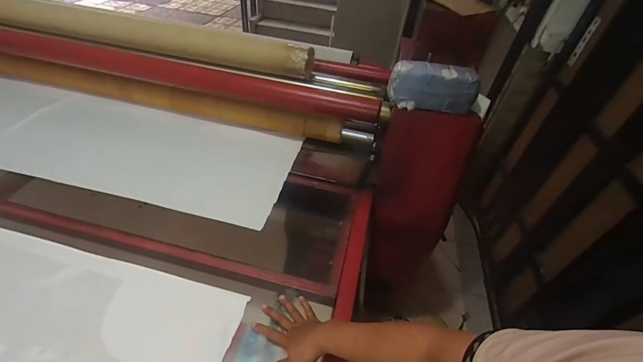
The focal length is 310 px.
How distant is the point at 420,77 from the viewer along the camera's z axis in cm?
84.4

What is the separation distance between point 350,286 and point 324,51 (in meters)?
1.05

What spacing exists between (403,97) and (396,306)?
103.6cm

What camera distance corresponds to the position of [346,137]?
1.08 m

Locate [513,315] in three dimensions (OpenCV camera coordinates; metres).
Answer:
(0.898, 0.628, 1.465)

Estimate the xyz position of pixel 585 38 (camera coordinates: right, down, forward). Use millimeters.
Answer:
(1222, -658, 1448)

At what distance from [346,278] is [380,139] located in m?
0.48

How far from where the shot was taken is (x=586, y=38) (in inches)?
56.76

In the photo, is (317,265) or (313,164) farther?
(317,265)

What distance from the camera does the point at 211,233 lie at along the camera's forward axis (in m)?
1.03

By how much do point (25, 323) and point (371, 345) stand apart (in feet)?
2.24

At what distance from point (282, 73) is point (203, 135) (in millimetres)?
344

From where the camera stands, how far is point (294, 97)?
3.473ft

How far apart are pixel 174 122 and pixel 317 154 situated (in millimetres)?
508

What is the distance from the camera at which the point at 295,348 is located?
0.58m

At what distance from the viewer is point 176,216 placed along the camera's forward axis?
0.98 metres

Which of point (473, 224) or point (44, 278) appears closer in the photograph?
point (44, 278)

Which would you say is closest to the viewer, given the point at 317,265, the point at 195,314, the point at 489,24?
the point at 195,314

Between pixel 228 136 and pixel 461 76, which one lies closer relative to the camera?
pixel 461 76

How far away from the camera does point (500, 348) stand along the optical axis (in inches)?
11.54

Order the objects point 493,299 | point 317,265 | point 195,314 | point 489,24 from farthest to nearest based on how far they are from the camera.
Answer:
point 493,299 > point 317,265 > point 489,24 > point 195,314

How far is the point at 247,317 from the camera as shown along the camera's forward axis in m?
1.09

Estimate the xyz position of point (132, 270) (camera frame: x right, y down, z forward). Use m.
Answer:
(-0.443, 0.209, 0.733)
